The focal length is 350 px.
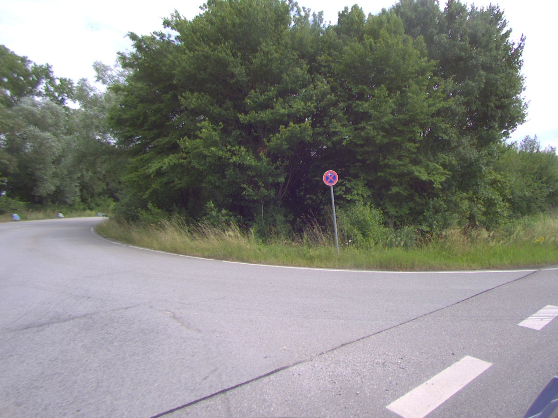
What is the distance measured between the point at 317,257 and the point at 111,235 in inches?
514

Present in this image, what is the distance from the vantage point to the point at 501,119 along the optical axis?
14299 millimetres

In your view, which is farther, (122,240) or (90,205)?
(90,205)

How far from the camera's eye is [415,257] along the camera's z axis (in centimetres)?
880

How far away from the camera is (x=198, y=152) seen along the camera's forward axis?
13.5 meters

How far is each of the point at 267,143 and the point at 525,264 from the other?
846 cm

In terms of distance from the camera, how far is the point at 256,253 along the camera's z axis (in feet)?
32.5

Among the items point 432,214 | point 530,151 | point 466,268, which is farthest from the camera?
point 530,151

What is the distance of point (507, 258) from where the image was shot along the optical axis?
907cm

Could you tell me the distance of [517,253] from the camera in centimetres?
933

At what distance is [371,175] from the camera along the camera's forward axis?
12.6m

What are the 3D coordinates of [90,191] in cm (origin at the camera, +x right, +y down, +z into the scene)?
(-2823, -253, 5256)

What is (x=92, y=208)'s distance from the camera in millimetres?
52316

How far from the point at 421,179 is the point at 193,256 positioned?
962cm

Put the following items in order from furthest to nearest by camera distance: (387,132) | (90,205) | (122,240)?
(90,205) > (122,240) > (387,132)

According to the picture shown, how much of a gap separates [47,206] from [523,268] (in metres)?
47.4

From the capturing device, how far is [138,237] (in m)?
14.5

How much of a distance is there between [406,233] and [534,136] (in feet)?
100

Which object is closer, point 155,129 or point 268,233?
point 268,233

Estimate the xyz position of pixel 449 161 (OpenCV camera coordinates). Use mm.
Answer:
(6327, -1691, 12650)

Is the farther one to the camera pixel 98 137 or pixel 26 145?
pixel 26 145

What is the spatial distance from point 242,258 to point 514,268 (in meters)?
7.02

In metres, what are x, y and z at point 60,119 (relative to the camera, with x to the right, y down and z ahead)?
(-25.39, -10.07, 40.90)
